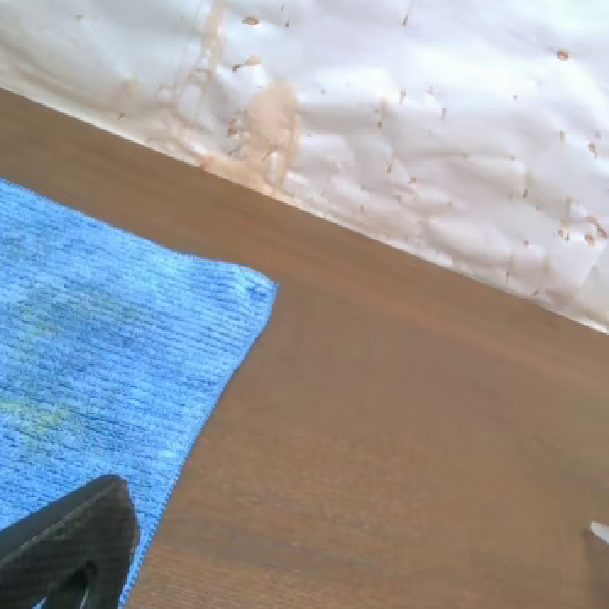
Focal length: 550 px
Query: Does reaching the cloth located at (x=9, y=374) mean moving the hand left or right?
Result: left
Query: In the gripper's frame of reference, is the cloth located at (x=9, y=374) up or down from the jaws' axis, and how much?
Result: down: 8.2 centimeters
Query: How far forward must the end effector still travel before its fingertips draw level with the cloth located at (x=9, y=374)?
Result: 15.1 centimeters
